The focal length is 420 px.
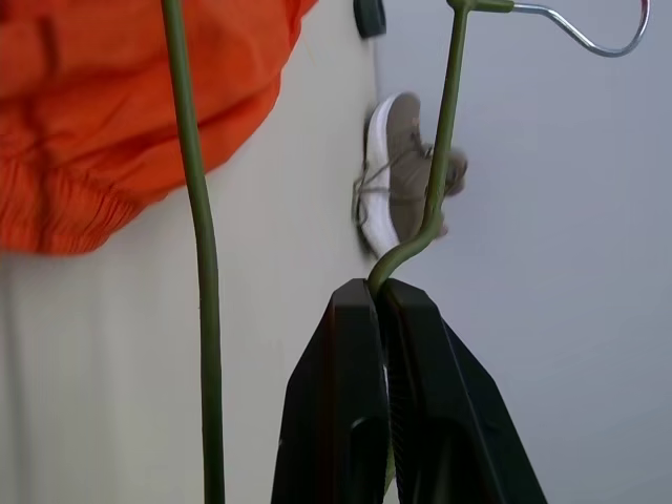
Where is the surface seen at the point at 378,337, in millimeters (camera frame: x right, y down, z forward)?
(8, 14, 70)

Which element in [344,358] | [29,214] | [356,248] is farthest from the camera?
[356,248]

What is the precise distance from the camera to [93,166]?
13.2 centimetres

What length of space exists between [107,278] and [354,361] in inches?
5.89

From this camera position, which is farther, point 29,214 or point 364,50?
point 364,50

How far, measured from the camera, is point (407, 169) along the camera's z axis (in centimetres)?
55.4

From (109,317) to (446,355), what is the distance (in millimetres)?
160

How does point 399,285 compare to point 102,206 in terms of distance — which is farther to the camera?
point 102,206

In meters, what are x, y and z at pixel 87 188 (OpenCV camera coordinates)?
(-0.079, -0.021, 0.133)

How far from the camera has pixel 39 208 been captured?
0.416 ft

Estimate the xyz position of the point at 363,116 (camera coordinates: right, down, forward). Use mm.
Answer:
(48, -201, 608)

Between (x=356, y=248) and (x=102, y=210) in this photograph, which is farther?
(x=356, y=248)

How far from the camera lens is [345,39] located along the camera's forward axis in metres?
0.547

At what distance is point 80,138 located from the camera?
126mm

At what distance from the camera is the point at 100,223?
0.142 meters

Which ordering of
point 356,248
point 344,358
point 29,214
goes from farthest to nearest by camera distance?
point 356,248
point 29,214
point 344,358

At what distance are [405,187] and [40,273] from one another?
456 mm

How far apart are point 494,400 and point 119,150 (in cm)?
13.4

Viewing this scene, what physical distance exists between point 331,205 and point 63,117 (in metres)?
0.353

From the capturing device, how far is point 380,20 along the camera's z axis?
1.977 ft

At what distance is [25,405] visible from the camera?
144 millimetres

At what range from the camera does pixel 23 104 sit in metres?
0.120

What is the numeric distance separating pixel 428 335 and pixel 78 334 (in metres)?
0.151
